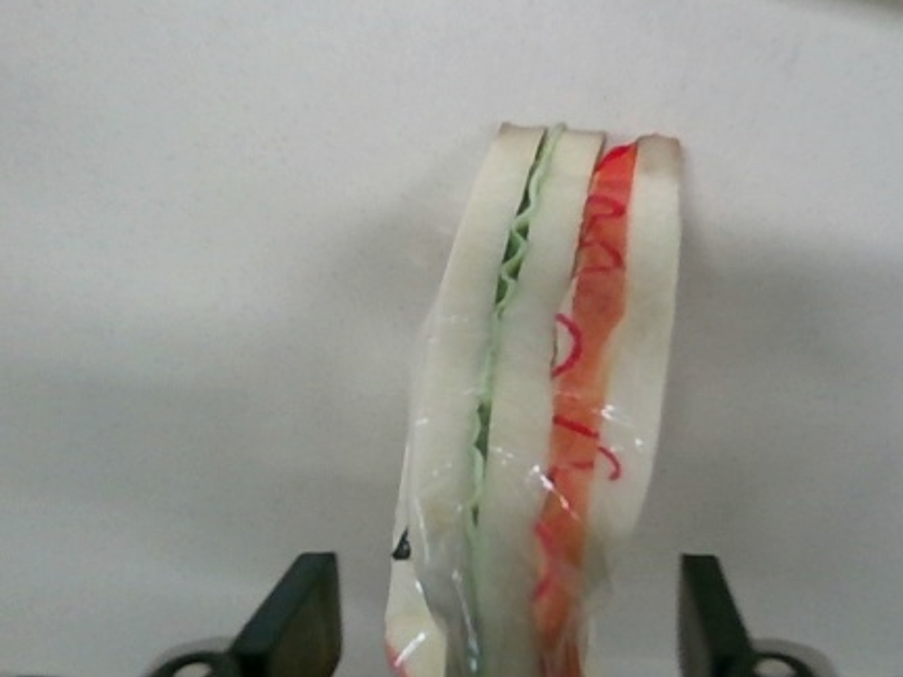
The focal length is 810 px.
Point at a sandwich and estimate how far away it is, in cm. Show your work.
Pixel: (550, 439)
Edge pixels: (404, 455), (648, 488)
Apparent size = √((648 - 404)² + (488 - 455)²) = 246 px
Real size ≈ 4.4 cm
Distance = focal length × real size / apparent size = 810 × 4.4 / 246 = 14.5 cm
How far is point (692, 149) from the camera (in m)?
0.207
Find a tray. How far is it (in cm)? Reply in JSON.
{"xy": [151, 228], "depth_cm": 21.2}
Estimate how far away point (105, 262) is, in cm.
21.4
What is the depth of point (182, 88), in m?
0.202
